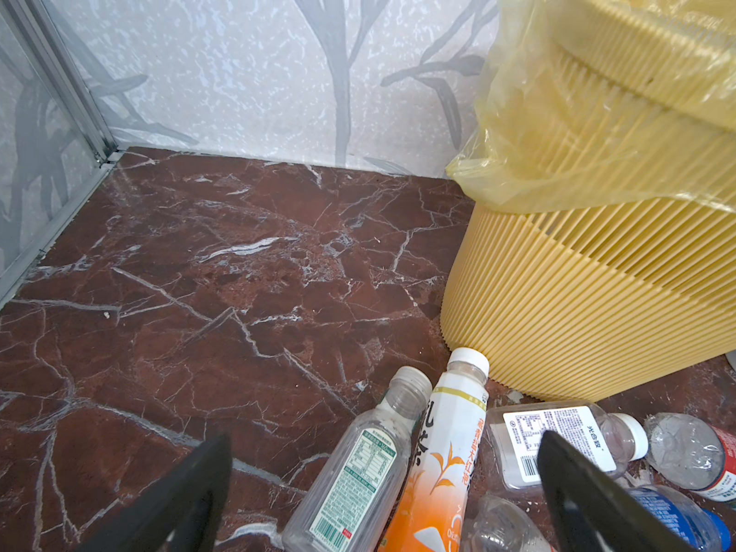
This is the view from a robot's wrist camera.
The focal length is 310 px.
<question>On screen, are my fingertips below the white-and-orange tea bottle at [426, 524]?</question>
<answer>No.</answer>
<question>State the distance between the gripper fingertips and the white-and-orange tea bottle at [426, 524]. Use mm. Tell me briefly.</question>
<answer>The Euclidean distance from the gripper fingertips to the white-and-orange tea bottle at [426, 524] is 174mm.</answer>
